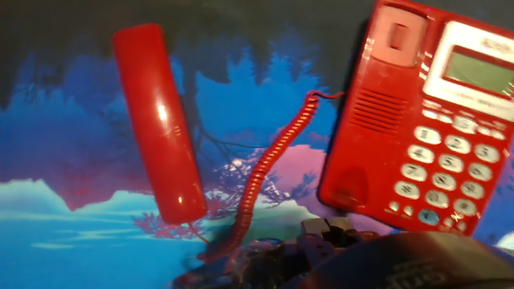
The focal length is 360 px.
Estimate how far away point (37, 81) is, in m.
0.37
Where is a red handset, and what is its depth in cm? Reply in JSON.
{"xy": [154, 104], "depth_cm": 33.8}
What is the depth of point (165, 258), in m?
0.38
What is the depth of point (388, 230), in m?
0.38
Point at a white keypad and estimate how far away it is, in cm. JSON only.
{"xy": [420, 153], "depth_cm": 34.8}
